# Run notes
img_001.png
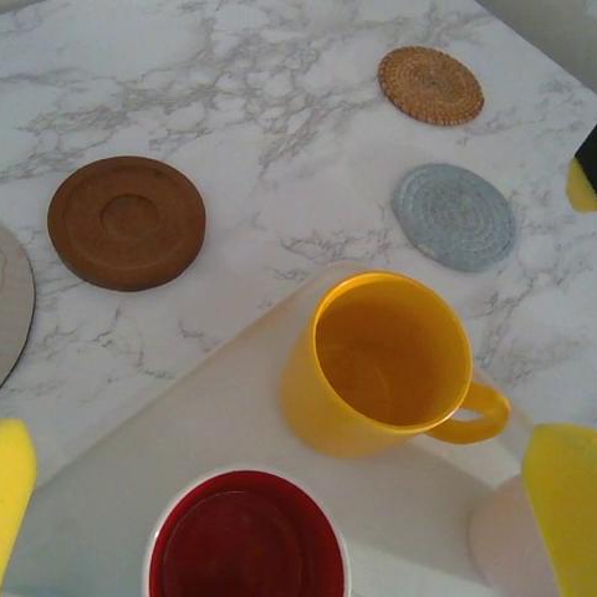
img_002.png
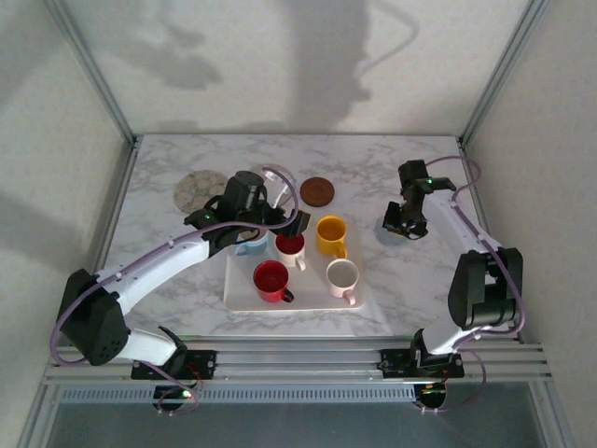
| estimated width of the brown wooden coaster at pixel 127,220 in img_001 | 4.2 inches |
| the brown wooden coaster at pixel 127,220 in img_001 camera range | 13.7 inches |
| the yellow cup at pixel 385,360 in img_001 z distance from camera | 12.2 inches |
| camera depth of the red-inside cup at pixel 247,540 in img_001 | 10.4 inches |
